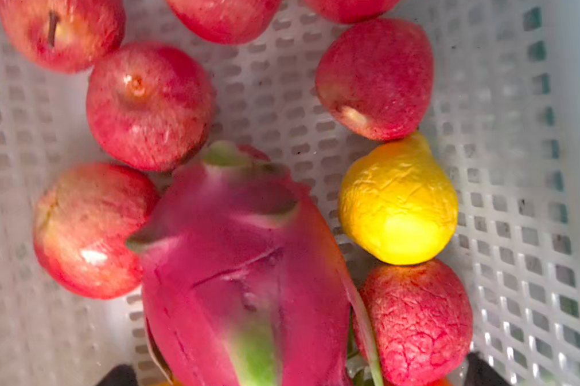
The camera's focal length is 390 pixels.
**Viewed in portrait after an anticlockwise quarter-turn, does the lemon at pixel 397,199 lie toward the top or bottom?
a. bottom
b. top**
b

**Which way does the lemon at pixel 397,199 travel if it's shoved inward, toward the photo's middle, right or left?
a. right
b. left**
b

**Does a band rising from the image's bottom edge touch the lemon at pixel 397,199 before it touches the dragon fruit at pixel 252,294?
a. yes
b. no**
b

